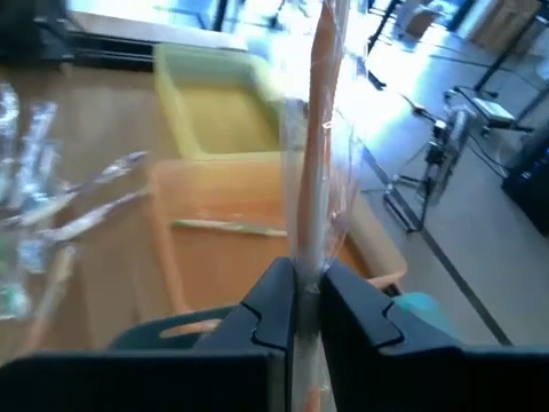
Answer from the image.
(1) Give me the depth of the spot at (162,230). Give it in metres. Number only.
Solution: 0.36
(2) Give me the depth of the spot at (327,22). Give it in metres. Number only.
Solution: 0.09
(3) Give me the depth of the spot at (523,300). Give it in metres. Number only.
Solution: 1.92
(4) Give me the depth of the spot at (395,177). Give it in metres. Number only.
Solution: 2.25
